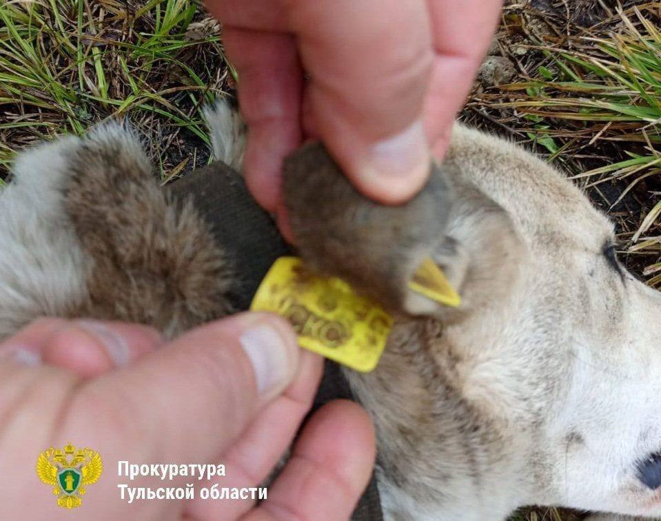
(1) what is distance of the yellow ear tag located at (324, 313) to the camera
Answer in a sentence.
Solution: It's about 0.295 m away.
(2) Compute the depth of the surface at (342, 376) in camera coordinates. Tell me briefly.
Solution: Somewhere near 0.326 m.
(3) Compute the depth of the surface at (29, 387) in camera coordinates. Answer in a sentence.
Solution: The depth is 0.241 m.
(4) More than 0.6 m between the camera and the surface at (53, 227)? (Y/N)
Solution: N
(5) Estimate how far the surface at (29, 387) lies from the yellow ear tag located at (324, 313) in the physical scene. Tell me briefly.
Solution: Straight line: 0.098 m.
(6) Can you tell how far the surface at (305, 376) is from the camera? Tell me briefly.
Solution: Approximately 0.304 m.
